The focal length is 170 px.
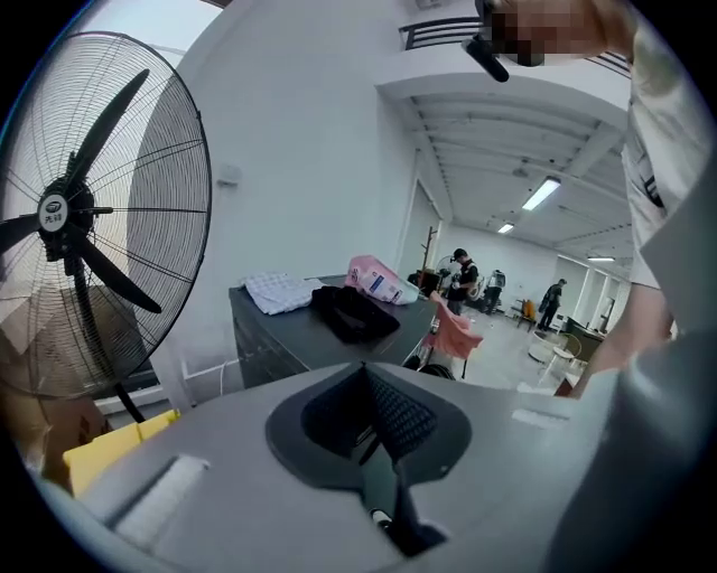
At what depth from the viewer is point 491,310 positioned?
13.474 ft

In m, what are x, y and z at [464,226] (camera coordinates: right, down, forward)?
(3.092, -1.718, 4.493)

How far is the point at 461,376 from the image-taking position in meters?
1.734

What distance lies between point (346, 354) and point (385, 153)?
1646 mm

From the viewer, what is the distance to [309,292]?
44.4cm

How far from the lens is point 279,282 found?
0.475 m

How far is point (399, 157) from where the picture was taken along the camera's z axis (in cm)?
149.3

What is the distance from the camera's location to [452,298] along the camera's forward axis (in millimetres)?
2476

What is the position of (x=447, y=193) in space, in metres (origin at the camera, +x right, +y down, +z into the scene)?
(1.995, -2.107, 3.405)

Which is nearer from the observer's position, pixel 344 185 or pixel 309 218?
pixel 309 218

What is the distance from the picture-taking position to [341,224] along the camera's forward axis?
3.704 ft

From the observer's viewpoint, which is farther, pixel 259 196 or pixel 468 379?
pixel 468 379

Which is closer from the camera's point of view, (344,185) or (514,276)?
(344,185)

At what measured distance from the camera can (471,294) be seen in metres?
2.308

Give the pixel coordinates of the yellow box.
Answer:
(112, 441)

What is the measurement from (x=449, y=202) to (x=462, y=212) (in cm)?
69.5

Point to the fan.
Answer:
(67,212)

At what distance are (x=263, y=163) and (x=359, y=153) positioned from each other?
2.376 feet

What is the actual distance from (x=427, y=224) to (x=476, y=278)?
192.5 cm
